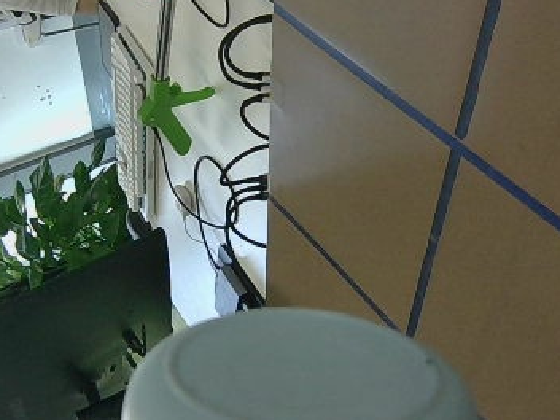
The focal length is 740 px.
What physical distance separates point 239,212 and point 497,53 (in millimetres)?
618

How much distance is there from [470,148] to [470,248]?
8.6cm

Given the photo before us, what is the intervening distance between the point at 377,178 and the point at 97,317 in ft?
1.874

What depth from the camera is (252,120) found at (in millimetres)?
920

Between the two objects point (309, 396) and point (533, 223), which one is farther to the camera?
point (533, 223)

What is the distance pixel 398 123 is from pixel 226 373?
48.9 cm

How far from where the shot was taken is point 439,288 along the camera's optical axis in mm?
633

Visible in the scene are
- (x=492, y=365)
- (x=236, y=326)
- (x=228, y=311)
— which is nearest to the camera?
(x=236, y=326)

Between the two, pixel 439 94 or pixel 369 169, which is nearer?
pixel 439 94

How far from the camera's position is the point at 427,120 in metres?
0.562

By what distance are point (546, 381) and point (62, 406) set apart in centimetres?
82.5

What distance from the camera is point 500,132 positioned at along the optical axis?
50.3 cm

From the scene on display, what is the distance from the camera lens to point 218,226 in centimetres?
121.5

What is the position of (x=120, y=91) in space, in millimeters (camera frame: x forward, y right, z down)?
(1312, -288, -214)

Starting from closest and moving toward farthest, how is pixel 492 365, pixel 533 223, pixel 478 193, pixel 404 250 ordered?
pixel 533 223 < pixel 478 193 < pixel 492 365 < pixel 404 250

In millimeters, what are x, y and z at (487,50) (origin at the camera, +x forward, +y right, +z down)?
(484, 133, -103)

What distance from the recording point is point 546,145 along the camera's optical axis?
47.4cm

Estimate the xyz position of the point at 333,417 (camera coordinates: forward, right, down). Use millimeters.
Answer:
(112, 8, 31)

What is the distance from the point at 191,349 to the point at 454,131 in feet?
1.447

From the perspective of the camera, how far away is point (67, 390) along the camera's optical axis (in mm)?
1136

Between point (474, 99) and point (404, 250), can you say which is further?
point (404, 250)

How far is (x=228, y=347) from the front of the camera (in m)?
0.131

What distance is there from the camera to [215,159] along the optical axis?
111.9 cm
